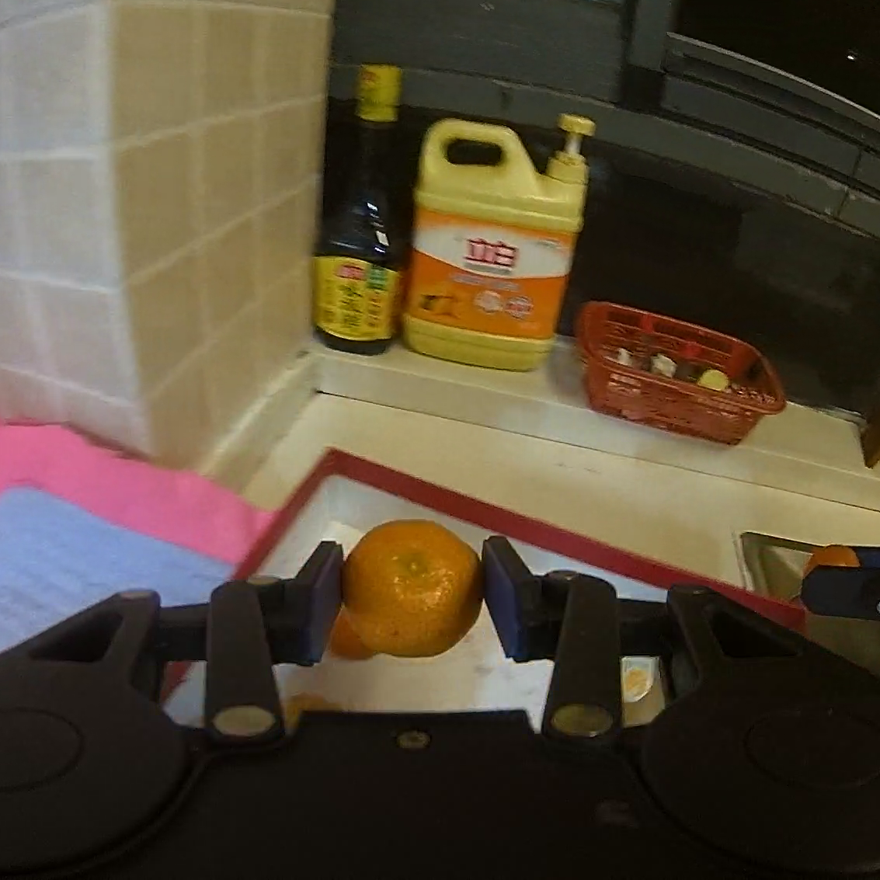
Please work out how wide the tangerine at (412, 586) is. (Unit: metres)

roughly 0.034 m

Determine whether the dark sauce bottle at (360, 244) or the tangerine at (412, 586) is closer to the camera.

the tangerine

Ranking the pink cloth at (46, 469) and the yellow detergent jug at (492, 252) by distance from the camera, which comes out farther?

the yellow detergent jug

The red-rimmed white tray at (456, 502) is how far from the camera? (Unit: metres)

roughly 0.317 m

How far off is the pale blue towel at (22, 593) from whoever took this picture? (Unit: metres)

roughly 0.300 m

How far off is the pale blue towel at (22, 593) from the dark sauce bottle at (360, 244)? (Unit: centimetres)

roughly 38.6 cm

